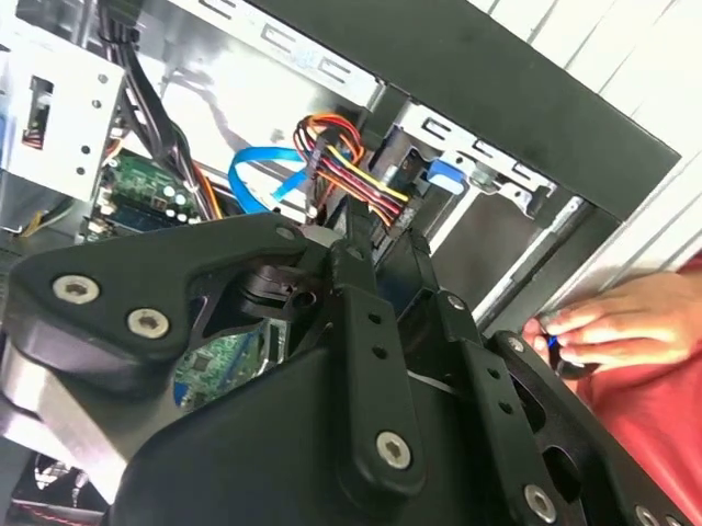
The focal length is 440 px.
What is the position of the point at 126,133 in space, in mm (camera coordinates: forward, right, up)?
(290, -149, 86)

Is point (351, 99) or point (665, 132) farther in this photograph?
point (665, 132)

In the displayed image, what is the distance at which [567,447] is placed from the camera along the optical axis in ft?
0.310

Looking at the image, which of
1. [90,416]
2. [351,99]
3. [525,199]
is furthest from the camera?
[525,199]

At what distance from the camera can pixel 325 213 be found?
0.289 meters

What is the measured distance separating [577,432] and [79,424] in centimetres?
9.7

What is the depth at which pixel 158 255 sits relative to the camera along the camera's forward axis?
82mm

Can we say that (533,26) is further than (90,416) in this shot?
Yes

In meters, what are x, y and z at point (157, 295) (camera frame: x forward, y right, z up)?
(0.073, -0.032, -0.006)

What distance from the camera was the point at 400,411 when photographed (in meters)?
0.070

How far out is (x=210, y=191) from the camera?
288mm

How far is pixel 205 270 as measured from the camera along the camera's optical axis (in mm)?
85

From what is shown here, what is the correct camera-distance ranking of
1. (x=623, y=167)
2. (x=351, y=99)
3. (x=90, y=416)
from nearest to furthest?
1. (x=90, y=416)
2. (x=351, y=99)
3. (x=623, y=167)

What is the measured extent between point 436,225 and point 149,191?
23.5 cm

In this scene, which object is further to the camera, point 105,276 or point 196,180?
point 196,180

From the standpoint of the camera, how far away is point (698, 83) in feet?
1.159

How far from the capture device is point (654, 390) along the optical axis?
59.9 cm

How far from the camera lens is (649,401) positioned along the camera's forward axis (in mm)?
597

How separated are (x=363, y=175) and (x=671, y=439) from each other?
606 mm

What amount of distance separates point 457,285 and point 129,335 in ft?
0.818

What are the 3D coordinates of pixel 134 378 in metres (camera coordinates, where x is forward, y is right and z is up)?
(0.064, -0.032, -0.017)

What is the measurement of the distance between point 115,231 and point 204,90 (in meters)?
0.133

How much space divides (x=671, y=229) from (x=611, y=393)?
1.110 ft
